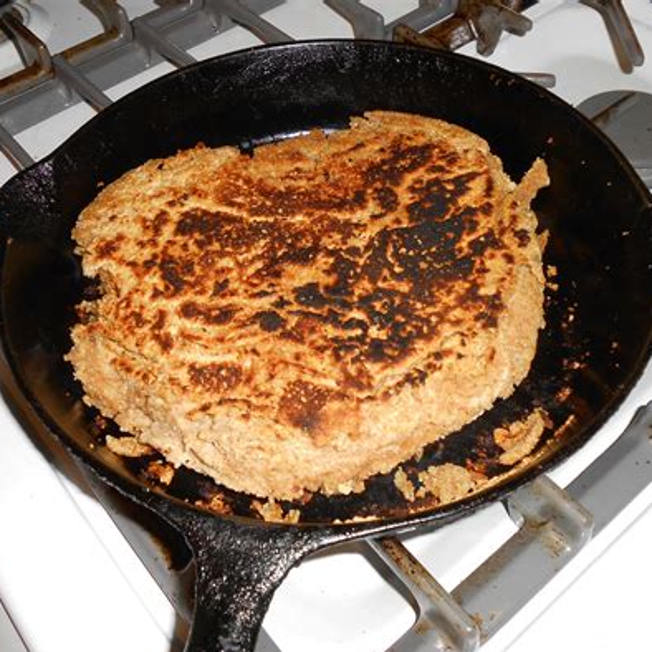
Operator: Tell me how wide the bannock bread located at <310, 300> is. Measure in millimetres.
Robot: My estimate is 198 millimeters.
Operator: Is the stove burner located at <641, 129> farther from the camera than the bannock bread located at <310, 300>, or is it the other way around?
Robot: The stove burner, it's more distant.
